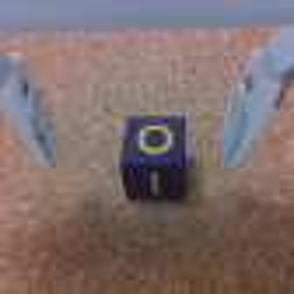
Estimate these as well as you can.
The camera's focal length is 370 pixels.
Input: Could you tell me how long the purple block is in the real world?
Options: 201 mm | 44 mm | 94 mm | 428 mm
Output: 44 mm
Input: The purple block width?
Options: 30 mm | 93 mm | 53 mm | 17 mm
Output: 30 mm
Input: Give the depth of the purple block relative to the camera.
Options: 185 mm | 114 mm
Output: 185 mm
